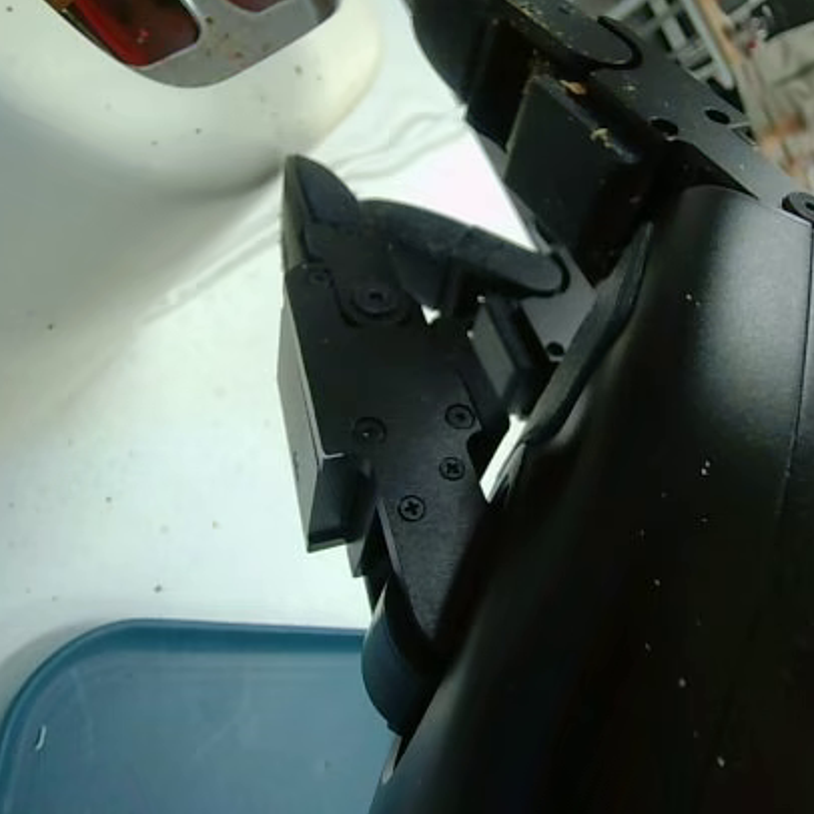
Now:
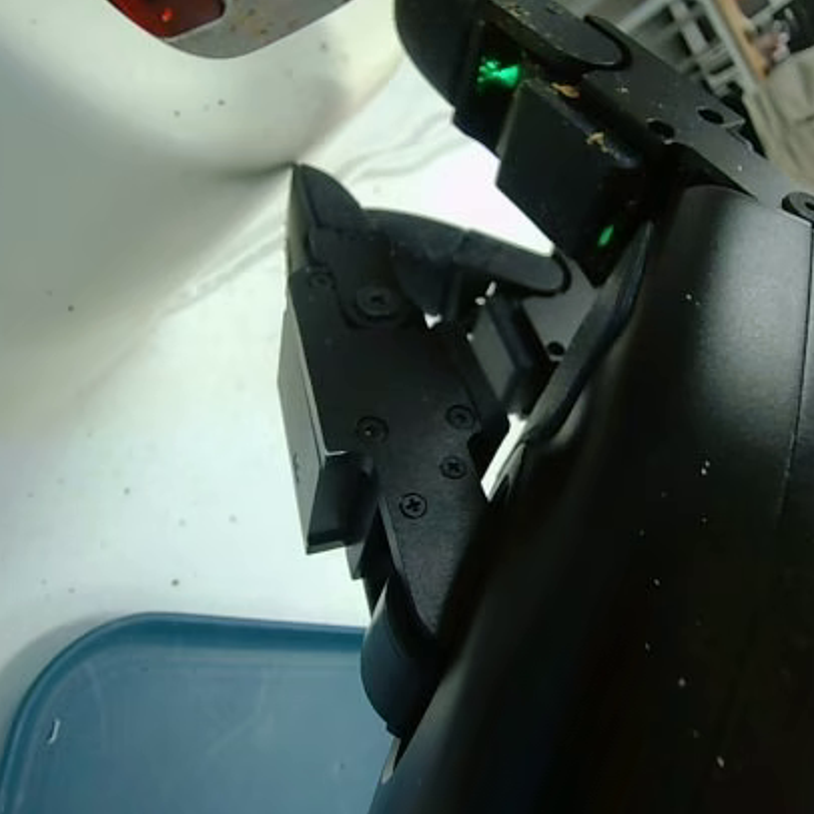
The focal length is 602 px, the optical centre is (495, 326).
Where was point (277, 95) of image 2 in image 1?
[252, 120]
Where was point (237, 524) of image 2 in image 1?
[219, 529]
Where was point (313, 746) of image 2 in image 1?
[298, 746]
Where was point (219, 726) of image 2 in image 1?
[204, 729]
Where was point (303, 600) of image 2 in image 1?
[286, 603]
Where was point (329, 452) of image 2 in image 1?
on the gripper
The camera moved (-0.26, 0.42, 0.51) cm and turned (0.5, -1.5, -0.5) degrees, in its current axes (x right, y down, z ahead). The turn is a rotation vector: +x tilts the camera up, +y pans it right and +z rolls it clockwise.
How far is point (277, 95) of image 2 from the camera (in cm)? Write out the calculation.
In image 1: (252, 120)
Lens distortion: small
Corrected for the turn = (252, 120) rotated by (-0.5, 1.5, 0.5) degrees = (273, 126)
Shift in y = 126 - 95 = 31 px
Pixels from centre = 126 - 326 = -200 px
Depth = (focal length · move down - pixels from centre · move ahead) / shift = (602 · 0.42 - (-200) · 0.51) / 31 = (252.84 - (-102)) / 31 = 354.84 / 31 = 11.4 cm
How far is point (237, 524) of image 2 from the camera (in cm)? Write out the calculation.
In image 1: (219, 529)
Lens distortion: small
Corrected for the turn = (219, 529) rotated by (-0.5, 1.5, 0.5) degrees = (235, 530)
Shift in y = 530 - 524 = 6 px, too small to triangulate
Depth ≈ 23.7 cm
